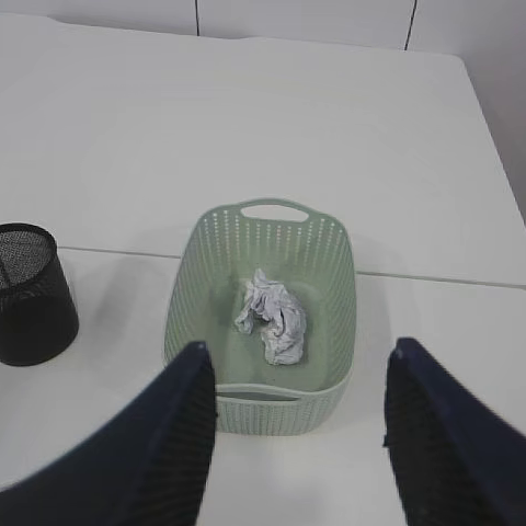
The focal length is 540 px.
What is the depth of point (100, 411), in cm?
46.7
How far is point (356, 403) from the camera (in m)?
0.487
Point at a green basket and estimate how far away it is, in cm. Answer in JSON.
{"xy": [329, 275], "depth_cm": 55.9}
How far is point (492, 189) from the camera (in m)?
0.739
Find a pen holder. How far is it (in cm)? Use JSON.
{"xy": [15, 294], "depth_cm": 43.6}
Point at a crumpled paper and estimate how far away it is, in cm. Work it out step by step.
Position in the image: (271, 318)
Opposite edges: (246, 291), (304, 353)
Apparent size = √((304 − 246)² + (353 − 291)²) = 85 px
Physical size ≈ 7.9 cm
Distance from the camera = focal length × physical size ÷ apparent size = 540 × 7.9 ÷ 85 = 50.2 cm
